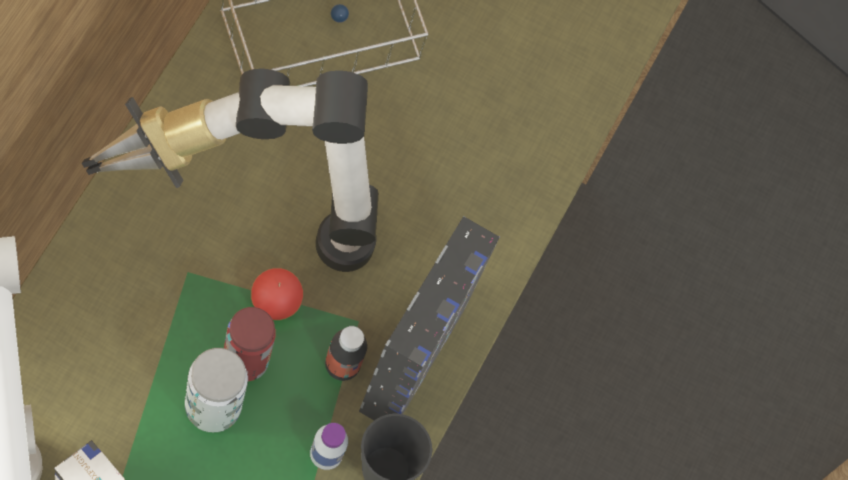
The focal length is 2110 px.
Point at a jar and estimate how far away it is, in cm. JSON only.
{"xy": [251, 339], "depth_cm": 267.0}
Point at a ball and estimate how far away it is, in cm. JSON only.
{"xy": [339, 13], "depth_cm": 298.1}
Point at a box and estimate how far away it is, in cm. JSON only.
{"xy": [429, 320], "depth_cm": 255.9}
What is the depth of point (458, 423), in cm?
380.7
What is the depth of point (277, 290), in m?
2.775
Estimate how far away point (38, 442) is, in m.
2.720
